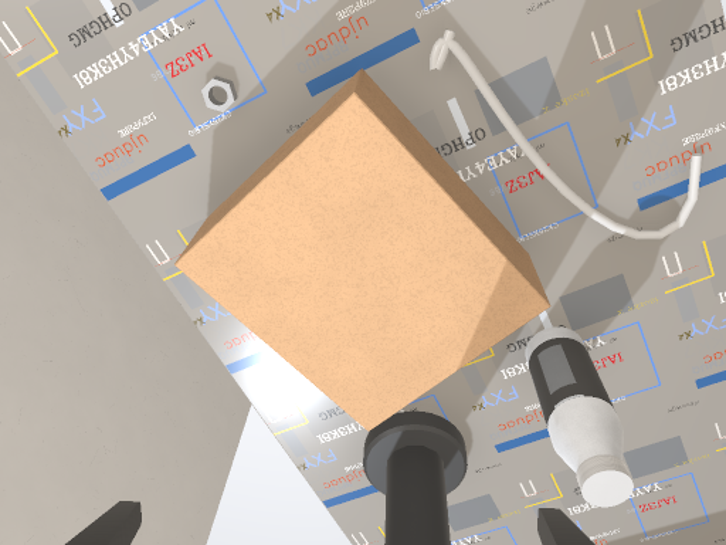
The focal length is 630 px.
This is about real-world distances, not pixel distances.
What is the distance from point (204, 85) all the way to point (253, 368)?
9.05 inches

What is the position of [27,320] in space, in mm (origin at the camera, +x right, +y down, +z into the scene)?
(-434, 61, 809)

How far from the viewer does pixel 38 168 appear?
3.094ft

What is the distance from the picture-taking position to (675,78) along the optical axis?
39.9 centimetres

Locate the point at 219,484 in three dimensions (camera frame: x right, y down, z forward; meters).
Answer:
(-0.242, 0.357, 1.053)

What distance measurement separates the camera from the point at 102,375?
35.32 inches

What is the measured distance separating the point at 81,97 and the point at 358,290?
230 mm

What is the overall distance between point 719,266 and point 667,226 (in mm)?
56

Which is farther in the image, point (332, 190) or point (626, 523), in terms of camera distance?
point (626, 523)

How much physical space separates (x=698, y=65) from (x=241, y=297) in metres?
0.324

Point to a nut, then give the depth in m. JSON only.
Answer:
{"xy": [210, 97], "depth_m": 0.413}

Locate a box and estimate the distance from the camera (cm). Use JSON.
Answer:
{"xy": [365, 259], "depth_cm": 38.3}

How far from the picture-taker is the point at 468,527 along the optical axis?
1.953 ft

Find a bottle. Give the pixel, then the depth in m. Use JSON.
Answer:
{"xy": [579, 415], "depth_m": 0.400}

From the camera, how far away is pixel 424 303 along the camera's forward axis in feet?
1.298

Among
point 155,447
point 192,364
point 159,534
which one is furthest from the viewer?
point 192,364

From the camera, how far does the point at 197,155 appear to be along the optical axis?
43.9 cm

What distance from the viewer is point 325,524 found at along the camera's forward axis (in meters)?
1.768

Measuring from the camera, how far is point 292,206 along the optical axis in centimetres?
37.0

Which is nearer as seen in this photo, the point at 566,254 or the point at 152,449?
the point at 566,254
